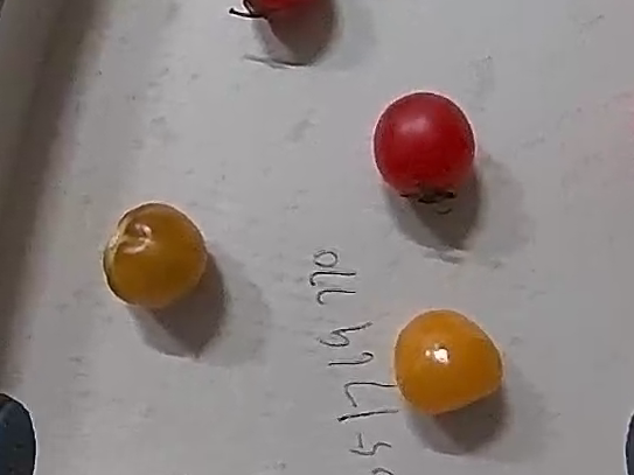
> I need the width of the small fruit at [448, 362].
It's about 2.1 cm across.
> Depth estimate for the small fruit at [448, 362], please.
The depth is 14.0 cm.
